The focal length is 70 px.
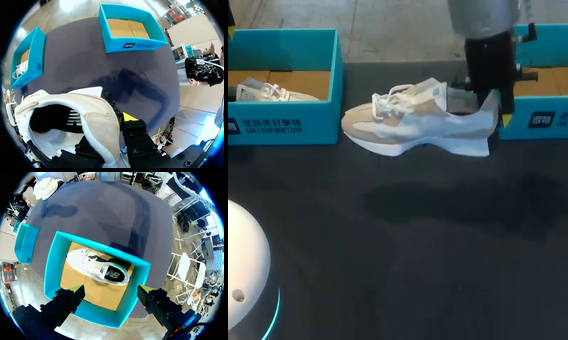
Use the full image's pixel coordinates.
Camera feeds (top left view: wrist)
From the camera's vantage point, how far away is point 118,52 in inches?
15.10

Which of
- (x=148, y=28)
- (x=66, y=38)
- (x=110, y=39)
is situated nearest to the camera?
(x=110, y=39)

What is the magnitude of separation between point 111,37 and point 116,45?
0.08 meters

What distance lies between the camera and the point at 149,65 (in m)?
0.44

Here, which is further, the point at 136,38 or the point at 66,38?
the point at 66,38

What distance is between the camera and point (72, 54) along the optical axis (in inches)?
12.39

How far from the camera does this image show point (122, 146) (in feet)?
1.33

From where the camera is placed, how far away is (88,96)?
0.305ft

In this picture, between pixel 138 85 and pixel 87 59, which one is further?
pixel 138 85

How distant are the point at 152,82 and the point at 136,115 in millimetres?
244

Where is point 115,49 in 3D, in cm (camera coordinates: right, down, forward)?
(-1.0, -18.5, 33.6)

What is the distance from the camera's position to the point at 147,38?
0.43 meters

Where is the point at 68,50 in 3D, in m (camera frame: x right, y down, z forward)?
(-0.265, -0.193, 0.307)

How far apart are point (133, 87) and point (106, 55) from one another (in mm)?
233

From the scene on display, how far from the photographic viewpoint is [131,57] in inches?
15.95

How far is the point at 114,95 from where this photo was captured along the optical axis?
0.38 meters

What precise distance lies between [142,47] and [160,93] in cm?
34.6
